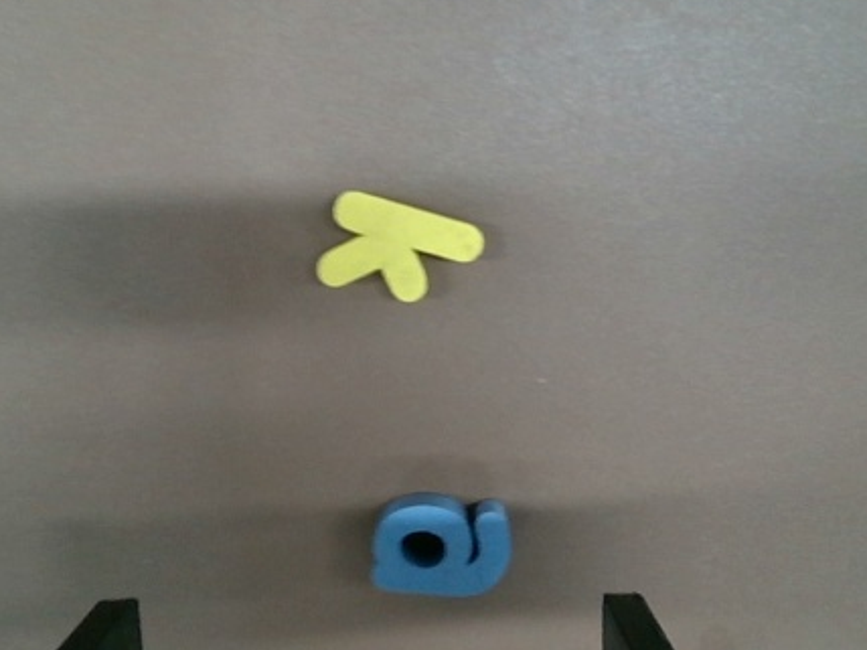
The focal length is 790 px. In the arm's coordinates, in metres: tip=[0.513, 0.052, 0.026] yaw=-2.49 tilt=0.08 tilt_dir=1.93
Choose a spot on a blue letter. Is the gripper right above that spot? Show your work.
Blue letter: at (442, 545)
Where the gripper would land: (380, 552)
Offset right in the image ≈ 0.014 m
Offset up in the image ≈ -0.001 m
Image right, in the arm's axes = (cos(yaw), sin(yaw)) = (cos(-2.49), sin(-2.49)) = (-0.795, -0.606)
Image up, in the arm's axes = (-sin(yaw), cos(yaw)) = (0.606, -0.795)
Move = offset right × image right + offset up × image up = 0.014 × (-0.795, -0.606) + (-0.001) × (0.606, -0.795) = (-0.012, -0.008) m
New position = tip + move = (0.513, 0.052) + (-0.012, -0.008) = (0.501, 0.044) m
Length of the move = √((-0.012)² + (-0.008)²) = 0.014 m
Lined up (within 0.02 m)? 0.014 < 0.02, so yes
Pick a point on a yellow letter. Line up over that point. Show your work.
Yellow letter: at (398, 244)
Where the gripper would land: (380, 552)
Offset right in the image ≈ 0.006 m
Offset up in the image ≈ 0.075 m
Image right, in the arm's axes = (cos(yaw), sin(yaw)) = (cos(-2.49), sin(-2.49)) = (-0.795, -0.606)
Image up, in the arm's axes = (-sin(yaw), cos(yaw)) = (0.606, -0.795)
Move = offset right × image right + offset up × image up = 0.006 × (-0.795, -0.606) + 0.075 × (0.606, -0.795) = (0.041, -0.063) m
New position = tip + move = (0.513, 0.052) + (0.041, -0.063) = (0.554, -0.011) m
Length of the move = √(0.041² + (-0.063)²) = 0.075 m
Lined up to begin with (within 0.02 m)? 0.075 ≥ 0.02, so no
